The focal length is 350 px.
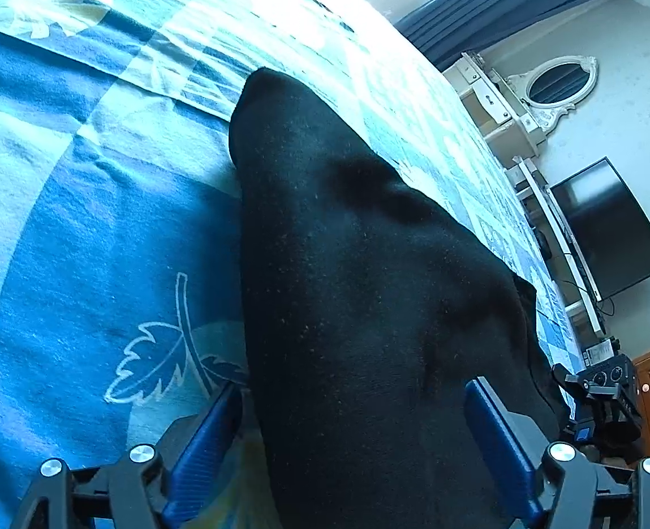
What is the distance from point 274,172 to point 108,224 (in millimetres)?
65

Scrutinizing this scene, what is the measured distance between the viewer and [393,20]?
2384 mm

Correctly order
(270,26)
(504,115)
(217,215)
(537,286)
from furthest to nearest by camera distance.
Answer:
(504,115) → (537,286) → (270,26) → (217,215)

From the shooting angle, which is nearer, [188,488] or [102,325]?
[188,488]

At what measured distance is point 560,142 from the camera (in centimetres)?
206.2

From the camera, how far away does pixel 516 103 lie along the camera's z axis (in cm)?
229.0

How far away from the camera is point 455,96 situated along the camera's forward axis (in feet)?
4.370

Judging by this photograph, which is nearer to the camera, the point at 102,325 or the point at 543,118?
the point at 102,325

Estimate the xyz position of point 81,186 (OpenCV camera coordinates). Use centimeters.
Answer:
(-9.3, -3.2, 10.7)

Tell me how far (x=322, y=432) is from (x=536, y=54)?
3601 mm

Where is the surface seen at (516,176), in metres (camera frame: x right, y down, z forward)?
(1.264, -0.612, 2.040)

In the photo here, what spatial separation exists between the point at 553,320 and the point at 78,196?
0.798m

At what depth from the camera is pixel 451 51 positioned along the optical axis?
8.339 ft

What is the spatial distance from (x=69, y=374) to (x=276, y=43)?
0.335 metres

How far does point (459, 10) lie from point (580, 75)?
114.1 centimetres

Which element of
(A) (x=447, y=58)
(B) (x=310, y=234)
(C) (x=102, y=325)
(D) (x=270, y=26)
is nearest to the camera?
(C) (x=102, y=325)

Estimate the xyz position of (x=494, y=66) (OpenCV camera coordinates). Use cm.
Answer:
(155.1, -193.2, 265.6)

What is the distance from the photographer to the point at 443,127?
675mm

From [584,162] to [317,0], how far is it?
2.265 m

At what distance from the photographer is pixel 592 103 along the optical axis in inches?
74.24

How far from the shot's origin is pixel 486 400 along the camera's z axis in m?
0.094

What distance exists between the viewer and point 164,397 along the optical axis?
0.097 m

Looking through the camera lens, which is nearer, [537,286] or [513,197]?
[537,286]
